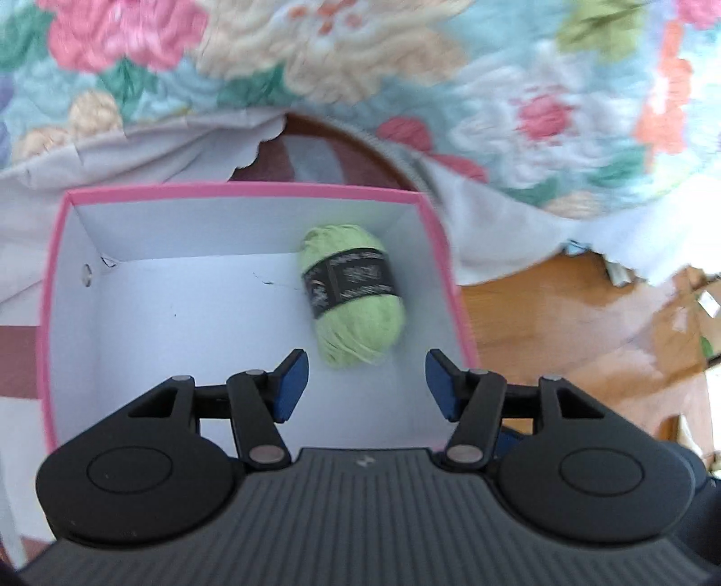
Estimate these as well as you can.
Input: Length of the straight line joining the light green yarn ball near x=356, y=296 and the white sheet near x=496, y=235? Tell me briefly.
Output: Roughly 17.0 cm in a straight line.
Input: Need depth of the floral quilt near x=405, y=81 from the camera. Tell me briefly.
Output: The camera is 18.6 cm from the floral quilt near x=405, y=81.
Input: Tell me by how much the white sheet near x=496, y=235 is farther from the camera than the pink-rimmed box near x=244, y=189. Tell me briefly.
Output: That's about 11.0 cm.
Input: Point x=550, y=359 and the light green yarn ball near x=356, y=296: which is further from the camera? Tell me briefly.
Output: That's point x=550, y=359.
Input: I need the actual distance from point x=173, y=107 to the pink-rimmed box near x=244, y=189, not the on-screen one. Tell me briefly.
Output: Roughly 9.1 cm.
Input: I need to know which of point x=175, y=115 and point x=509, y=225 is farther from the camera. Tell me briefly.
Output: The farther one is point x=509, y=225.
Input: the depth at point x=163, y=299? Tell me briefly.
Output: Roughly 26.4 cm from the viewpoint.
